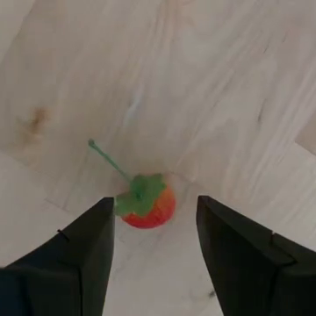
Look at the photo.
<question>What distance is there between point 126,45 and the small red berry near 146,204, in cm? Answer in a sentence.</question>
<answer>The distance from point 126,45 to the small red berry near 146,204 is 7.6 cm.</answer>
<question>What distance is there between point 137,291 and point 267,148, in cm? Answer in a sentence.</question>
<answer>The distance from point 137,291 to point 267,148 is 10.3 cm.</answer>
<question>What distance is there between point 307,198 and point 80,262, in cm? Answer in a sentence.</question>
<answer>The distance from point 307,198 to point 80,262 is 14.2 cm.</answer>
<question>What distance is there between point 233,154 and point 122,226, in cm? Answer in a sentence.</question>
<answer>The distance from point 233,154 to point 122,226 is 6.8 cm.</answer>
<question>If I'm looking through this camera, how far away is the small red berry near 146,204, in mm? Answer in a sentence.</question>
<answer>Along the camera's viewing axis, the small red berry near 146,204 is 141 mm out.</answer>
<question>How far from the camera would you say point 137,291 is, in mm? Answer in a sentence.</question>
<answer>The z-distance from the camera to point 137,291 is 155 mm.</answer>
